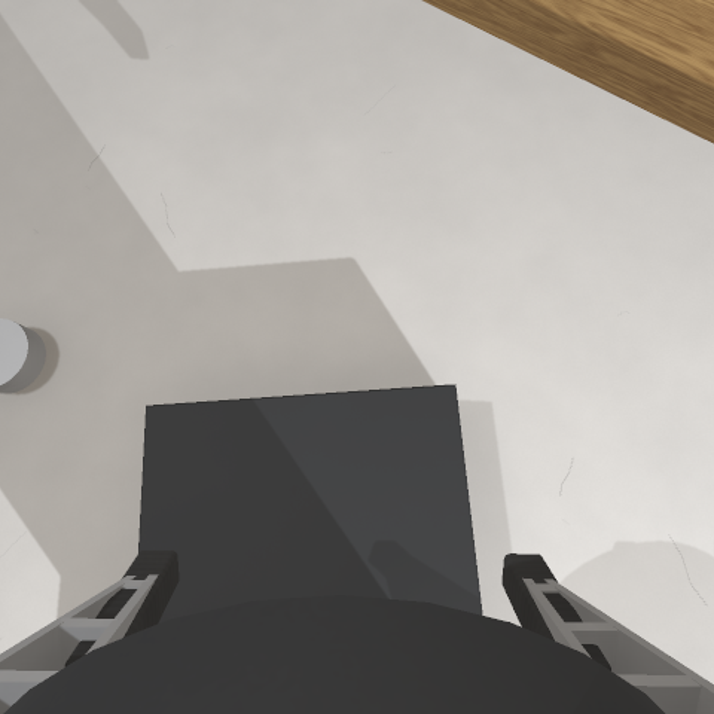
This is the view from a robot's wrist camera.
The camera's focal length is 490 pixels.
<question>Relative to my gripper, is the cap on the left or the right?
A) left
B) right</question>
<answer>A</answer>
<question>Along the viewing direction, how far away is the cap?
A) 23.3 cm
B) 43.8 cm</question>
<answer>A</answer>
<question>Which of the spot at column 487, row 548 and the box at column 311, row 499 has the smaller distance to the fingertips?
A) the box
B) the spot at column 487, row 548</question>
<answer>A</answer>
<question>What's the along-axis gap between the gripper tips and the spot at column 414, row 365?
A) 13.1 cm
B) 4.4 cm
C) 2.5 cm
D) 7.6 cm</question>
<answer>A</answer>
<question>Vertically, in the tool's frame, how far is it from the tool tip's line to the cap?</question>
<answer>Up 1.7 cm</answer>
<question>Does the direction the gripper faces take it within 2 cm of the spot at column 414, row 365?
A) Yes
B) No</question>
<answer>B</answer>
